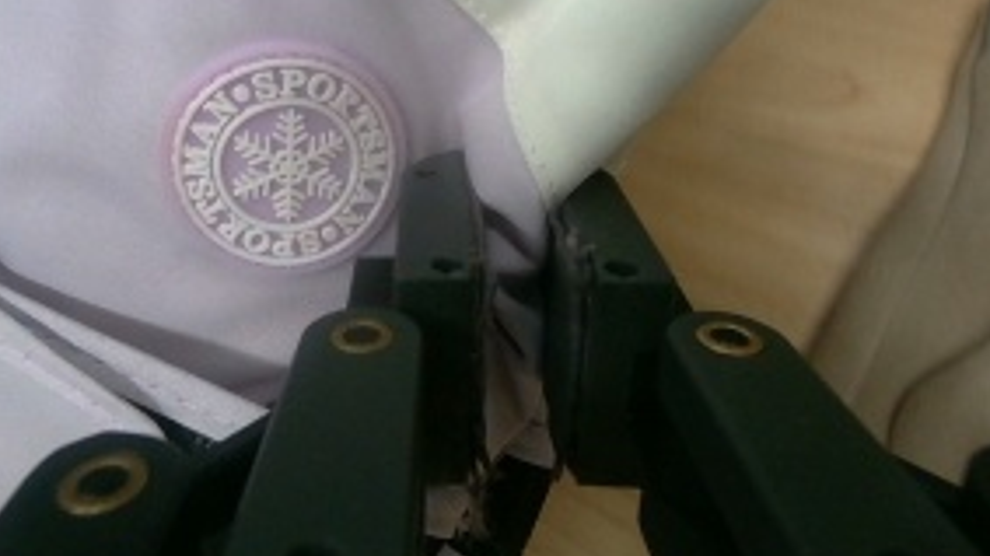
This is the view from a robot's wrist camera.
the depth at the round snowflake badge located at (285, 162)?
85 millimetres
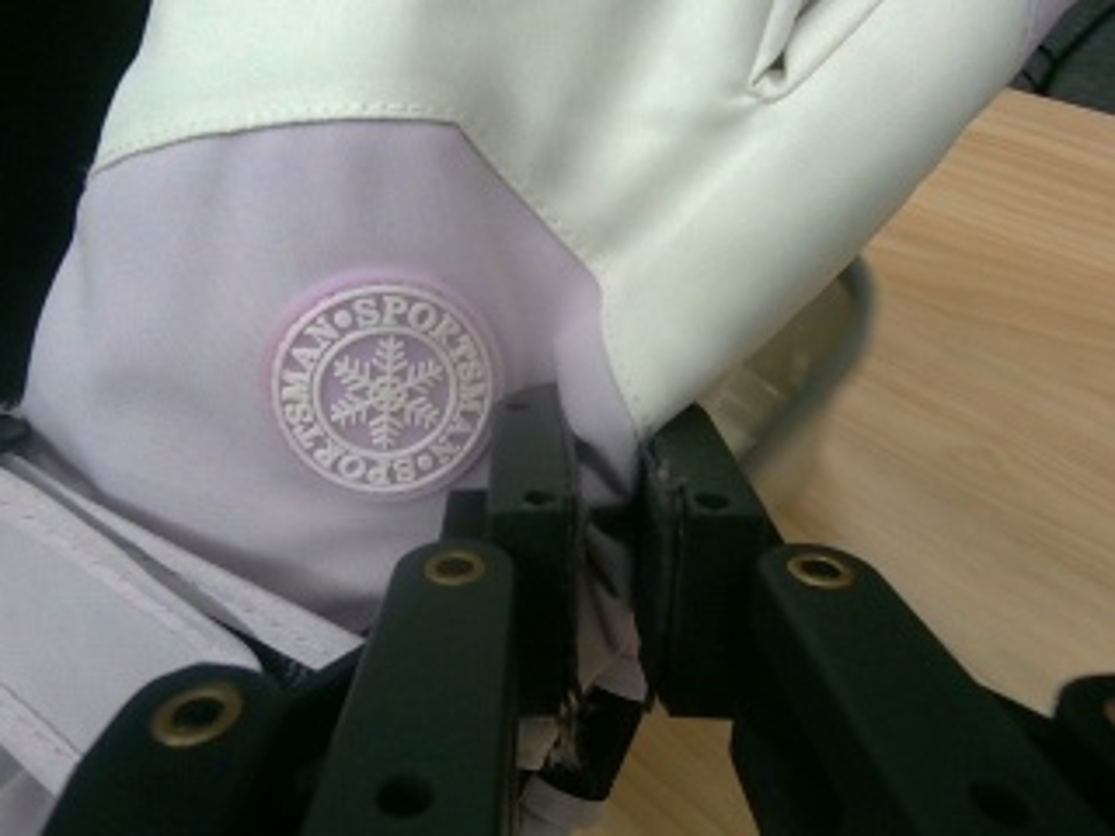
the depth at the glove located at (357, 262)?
84 millimetres
